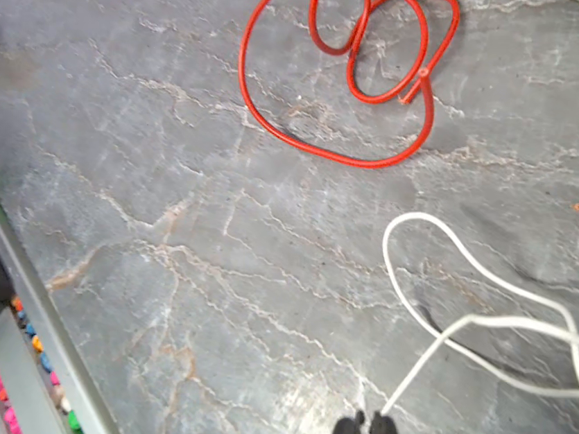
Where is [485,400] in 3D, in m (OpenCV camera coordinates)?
(0.064, 0.055, 0.148)

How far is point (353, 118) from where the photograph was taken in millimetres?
212

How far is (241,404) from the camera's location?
7.88 inches

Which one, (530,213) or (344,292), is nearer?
(530,213)

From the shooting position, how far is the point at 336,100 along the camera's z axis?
0.729 ft

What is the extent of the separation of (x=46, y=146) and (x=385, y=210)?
0.893 ft

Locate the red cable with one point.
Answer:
(366, 157)

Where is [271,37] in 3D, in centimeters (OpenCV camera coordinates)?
(-0.9, -9.6, 26.4)

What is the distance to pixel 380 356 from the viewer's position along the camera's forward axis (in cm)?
17.2

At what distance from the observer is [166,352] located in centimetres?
23.2

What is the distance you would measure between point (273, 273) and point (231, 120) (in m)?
0.091

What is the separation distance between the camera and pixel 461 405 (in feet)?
0.497

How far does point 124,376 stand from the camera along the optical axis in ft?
0.795

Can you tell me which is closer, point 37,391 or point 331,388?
point 331,388

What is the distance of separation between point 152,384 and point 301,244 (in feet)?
0.301

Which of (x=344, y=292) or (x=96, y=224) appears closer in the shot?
(x=344, y=292)

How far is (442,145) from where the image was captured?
0.601 feet

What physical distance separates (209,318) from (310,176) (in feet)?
0.248
